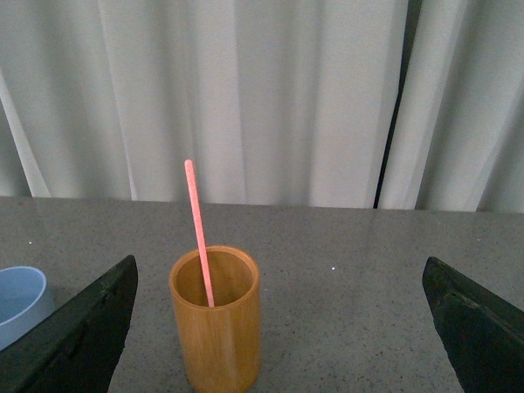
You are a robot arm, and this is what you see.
Which of the gripper's sides, left or right, faces the pink stick at (190, 178) from the wrist camera's view? Answer in JSON.
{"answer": "left"}
If I want to set a napkin beside the pink stick at (190, 178) on the side away from the light blue plastic cup at (9, 301), which side of the pink stick at (190, 178) is that in the image, left or right? Answer in JSON.
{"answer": "right"}
With y growing downward, would a filter keeping objects whose y is smaller than the y of the pink stick at (190, 178) keep the light blue plastic cup at (9, 301)? Answer in JSON.
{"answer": "no"}
Suppose the photo is turned upside down. Does the light blue plastic cup at (9, 301) end up nearer the bottom than the pink stick at (190, 178)? Answer in JSON.
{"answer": "no"}
